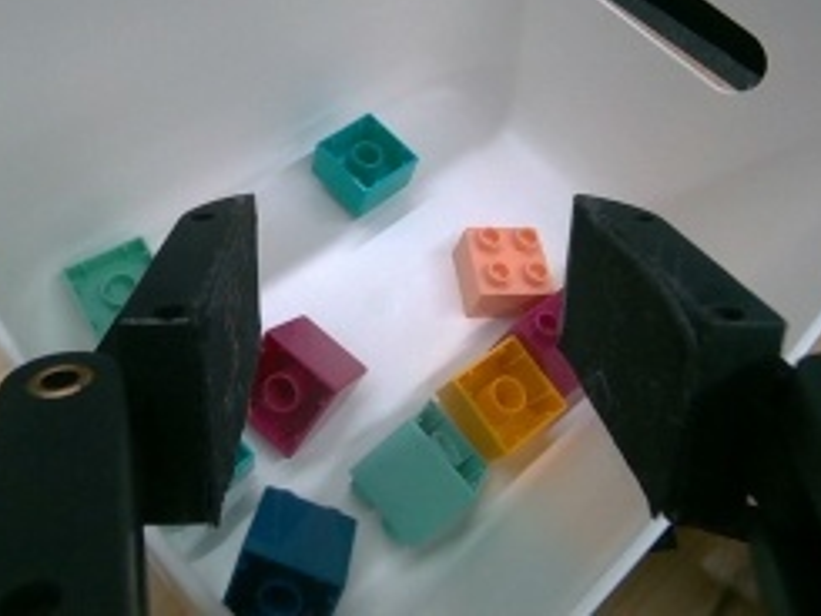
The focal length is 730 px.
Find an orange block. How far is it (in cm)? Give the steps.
Location: (500, 266)
Edge pixels: (461, 277), (543, 261)
Apparent size = √((543 − 461)² + (277 − 261)²) = 84 px
Real size ≈ 3.3 cm
Depth = focal length × real size ÷ apparent size = 730 × 3.3 ÷ 84 = 28.7 cm
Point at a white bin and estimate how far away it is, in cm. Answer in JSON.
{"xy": [108, 65], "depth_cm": 21.7}
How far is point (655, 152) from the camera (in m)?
0.304
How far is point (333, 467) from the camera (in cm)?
25.4
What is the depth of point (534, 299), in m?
0.287
